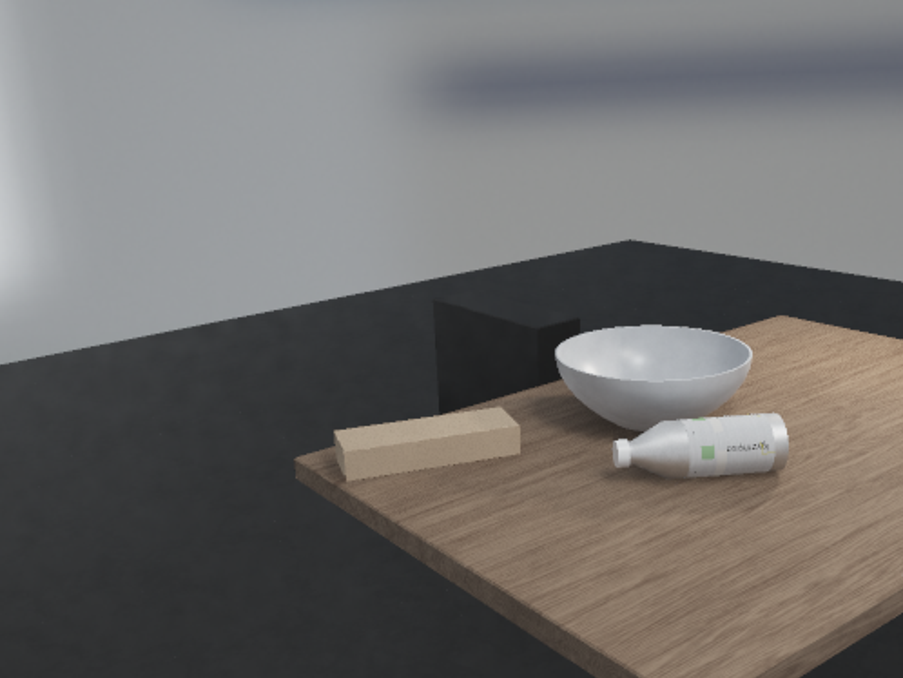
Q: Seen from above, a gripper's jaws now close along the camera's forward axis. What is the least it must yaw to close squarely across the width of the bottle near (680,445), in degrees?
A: approx. 4 deg
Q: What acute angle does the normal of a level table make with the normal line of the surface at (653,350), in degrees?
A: approx. 61 deg
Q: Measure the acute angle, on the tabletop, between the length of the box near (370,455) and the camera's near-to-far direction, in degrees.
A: approx. 75 deg
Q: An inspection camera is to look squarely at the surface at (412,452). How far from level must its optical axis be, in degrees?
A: approx. 1 deg
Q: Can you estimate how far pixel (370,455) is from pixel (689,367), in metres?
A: approx. 0.475 m
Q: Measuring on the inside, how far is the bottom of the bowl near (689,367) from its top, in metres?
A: approx. 0.087 m
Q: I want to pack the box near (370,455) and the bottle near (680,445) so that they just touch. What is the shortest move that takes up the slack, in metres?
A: approx. 0.123 m
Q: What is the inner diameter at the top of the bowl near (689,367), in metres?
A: approx. 0.238 m
